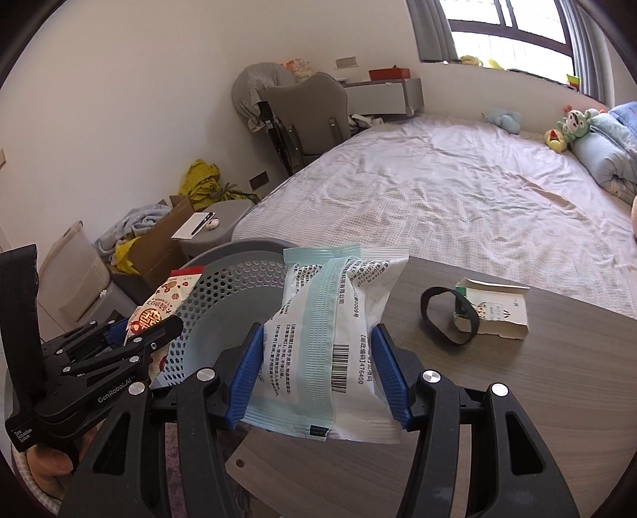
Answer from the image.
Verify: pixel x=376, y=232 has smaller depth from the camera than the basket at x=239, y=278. Nope
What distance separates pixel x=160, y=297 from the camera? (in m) It's 0.178 m away.
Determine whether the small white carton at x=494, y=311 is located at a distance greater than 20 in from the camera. Nope
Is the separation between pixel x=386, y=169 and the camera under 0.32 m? Nope
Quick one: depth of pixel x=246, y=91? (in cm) It's roughly 115.5 cm from the lens.
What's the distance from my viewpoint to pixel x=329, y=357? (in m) Approximately 0.097 m.
